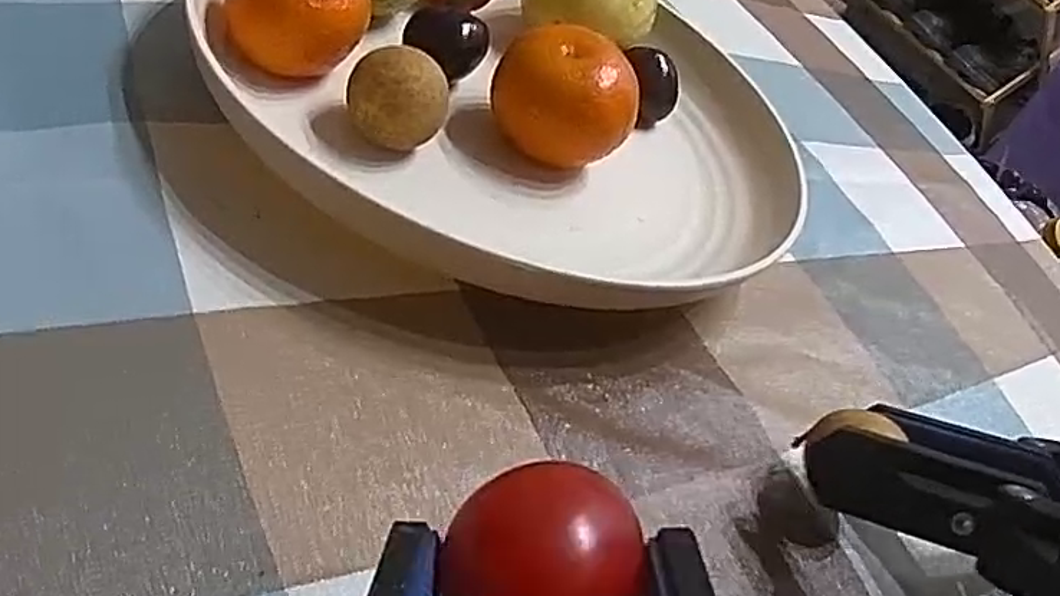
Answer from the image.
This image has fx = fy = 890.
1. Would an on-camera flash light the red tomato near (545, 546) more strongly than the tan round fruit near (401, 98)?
Yes
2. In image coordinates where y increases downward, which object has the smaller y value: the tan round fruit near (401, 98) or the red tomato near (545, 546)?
The tan round fruit
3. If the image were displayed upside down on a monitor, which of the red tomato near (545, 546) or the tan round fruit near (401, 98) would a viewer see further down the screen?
The tan round fruit
